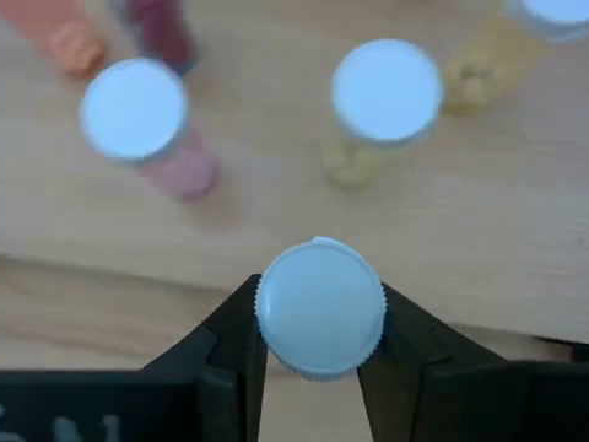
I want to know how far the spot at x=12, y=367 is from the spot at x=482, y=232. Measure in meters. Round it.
0.23 m
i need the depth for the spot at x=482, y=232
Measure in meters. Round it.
0.16 m
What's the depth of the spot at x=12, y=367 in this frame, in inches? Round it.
8 in
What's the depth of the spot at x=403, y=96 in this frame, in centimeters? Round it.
10 cm
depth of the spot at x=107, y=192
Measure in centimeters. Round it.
16 cm
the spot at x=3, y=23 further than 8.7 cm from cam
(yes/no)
yes
